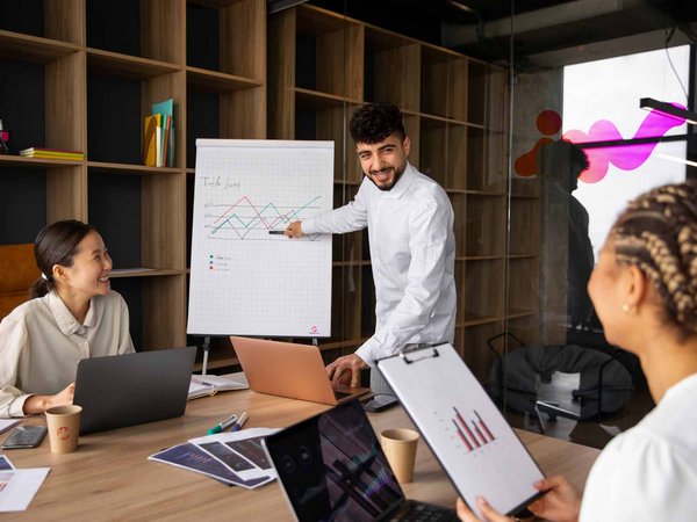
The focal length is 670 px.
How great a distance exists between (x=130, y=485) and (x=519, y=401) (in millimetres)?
2412

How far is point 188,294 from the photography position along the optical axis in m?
3.51

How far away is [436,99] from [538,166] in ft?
2.38

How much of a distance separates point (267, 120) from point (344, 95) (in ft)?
1.58

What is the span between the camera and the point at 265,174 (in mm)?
3326

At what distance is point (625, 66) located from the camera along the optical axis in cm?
279

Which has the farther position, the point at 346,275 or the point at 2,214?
the point at 346,275

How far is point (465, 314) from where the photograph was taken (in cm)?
344

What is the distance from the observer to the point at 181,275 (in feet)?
11.3

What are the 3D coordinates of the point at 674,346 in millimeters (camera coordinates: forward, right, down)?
(845, 411, 108)

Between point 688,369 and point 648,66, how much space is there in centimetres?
225

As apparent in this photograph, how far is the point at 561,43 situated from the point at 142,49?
2.14m

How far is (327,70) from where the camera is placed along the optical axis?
4184 millimetres

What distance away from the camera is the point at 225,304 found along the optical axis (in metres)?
3.25

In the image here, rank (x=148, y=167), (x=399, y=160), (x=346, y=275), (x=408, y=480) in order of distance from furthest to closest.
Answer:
(x=346, y=275), (x=148, y=167), (x=399, y=160), (x=408, y=480)

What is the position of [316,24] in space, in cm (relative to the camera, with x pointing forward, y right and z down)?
(402, -19, -142)

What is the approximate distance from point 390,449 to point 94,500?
56 cm

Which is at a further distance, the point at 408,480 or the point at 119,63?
the point at 119,63

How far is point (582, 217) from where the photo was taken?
2984mm

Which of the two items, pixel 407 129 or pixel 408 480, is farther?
pixel 407 129

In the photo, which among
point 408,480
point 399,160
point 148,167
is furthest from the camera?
point 148,167

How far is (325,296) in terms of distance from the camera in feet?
10.7

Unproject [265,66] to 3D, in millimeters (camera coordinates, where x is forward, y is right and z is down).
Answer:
(3680, -456, -1069)
